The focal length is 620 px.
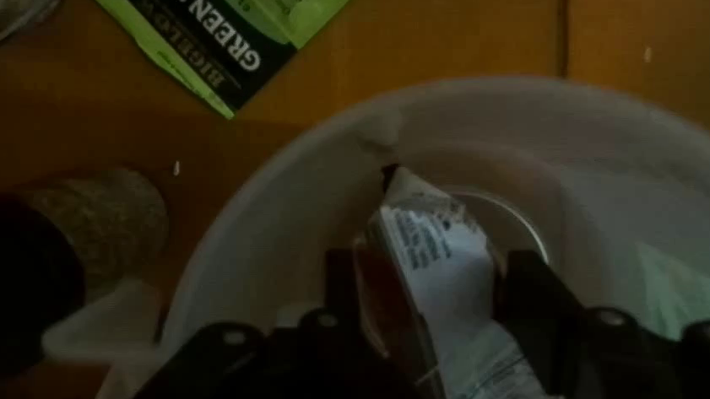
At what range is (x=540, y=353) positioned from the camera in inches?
5.66

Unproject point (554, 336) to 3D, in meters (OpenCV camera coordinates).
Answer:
(0.043, 0.030, 0.137)

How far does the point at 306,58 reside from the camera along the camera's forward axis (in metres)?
0.22

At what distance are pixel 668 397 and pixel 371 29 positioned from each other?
0.16 metres

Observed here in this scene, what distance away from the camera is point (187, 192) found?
0.745ft

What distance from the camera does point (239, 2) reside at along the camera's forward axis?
21.4 cm

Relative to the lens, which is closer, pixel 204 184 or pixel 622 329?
pixel 622 329

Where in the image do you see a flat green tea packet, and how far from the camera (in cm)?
(233,2), 21.4 cm

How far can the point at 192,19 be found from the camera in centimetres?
21.5

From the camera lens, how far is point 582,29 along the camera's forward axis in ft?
0.71

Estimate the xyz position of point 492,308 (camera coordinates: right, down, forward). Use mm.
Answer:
(35, 28, 159)

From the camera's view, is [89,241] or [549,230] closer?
[89,241]

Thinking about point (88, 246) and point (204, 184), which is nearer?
point (88, 246)

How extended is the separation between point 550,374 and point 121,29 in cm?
17.9

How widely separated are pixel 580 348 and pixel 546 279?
31 mm

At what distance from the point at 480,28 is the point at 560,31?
27 millimetres

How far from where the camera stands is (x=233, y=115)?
0.22 meters

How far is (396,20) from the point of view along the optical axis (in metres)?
0.22
